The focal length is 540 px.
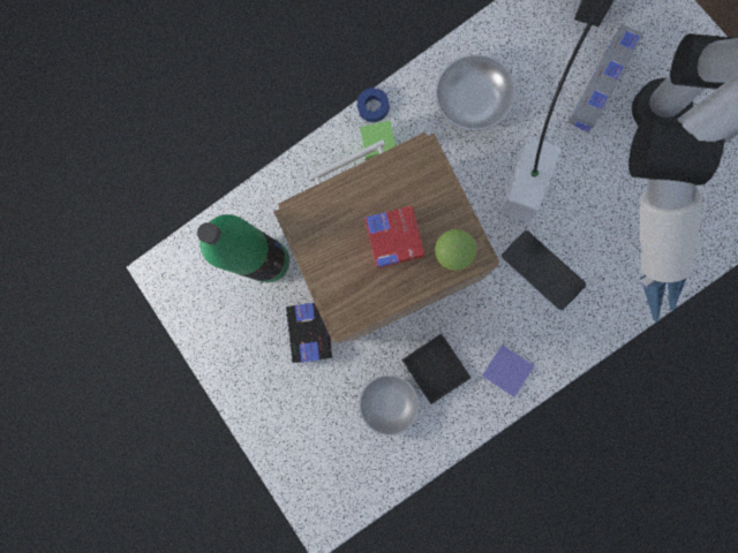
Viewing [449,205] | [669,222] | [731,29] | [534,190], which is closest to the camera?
[669,222]

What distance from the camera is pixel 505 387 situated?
3.298 ft

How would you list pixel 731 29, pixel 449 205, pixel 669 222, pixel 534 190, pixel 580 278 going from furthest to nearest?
pixel 731 29
pixel 580 278
pixel 534 190
pixel 449 205
pixel 669 222

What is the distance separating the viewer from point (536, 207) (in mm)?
938

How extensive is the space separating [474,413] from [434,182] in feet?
1.462

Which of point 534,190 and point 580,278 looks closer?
point 534,190

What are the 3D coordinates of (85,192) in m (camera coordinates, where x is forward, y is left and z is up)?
(1.821, 0.949, 0.280)

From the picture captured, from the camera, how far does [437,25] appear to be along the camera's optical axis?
176.2 cm

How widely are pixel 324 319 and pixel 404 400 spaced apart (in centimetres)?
28.6

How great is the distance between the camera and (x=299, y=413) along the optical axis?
104.3cm

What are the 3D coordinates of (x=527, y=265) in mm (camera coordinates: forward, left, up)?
(1023, -299, 21)

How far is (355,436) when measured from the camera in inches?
40.49

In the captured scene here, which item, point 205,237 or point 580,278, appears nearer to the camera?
point 205,237

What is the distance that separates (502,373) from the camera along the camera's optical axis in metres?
1.008

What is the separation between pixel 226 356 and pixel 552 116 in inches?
31.15

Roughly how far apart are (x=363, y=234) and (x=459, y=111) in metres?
0.393

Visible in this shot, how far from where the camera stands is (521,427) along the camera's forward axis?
160.7cm

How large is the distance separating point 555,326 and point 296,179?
0.577 metres

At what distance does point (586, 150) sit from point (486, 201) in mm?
214

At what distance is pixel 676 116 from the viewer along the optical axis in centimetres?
99.8

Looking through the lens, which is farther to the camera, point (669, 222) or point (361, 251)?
point (361, 251)

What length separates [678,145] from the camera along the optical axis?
0.653 meters

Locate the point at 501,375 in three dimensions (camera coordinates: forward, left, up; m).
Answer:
(1.008, -0.245, -0.183)
